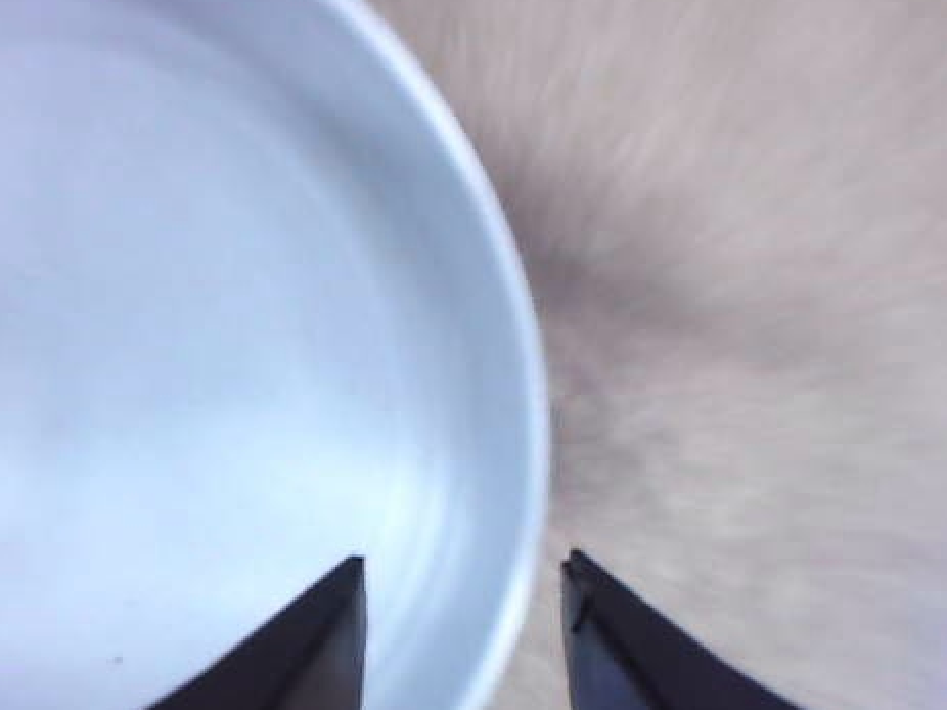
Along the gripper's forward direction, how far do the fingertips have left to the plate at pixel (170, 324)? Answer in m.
0.075 metres
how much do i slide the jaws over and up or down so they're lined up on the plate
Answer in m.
0.060 metres to the left / 0.019 metres up
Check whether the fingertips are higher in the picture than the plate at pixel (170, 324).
no
